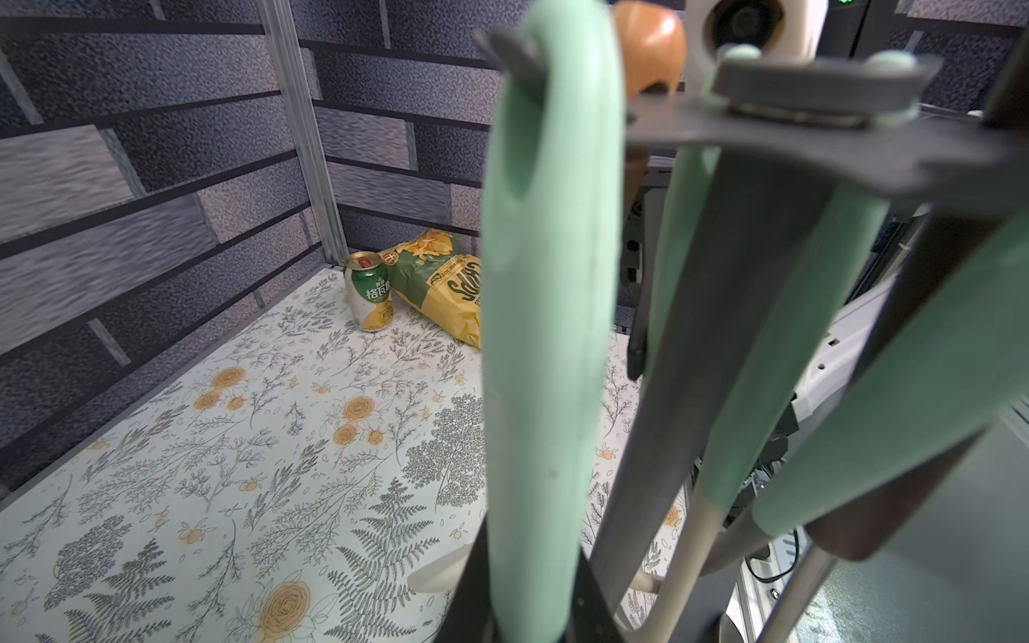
The true length of the small tin, not its pixel size, is five inches.
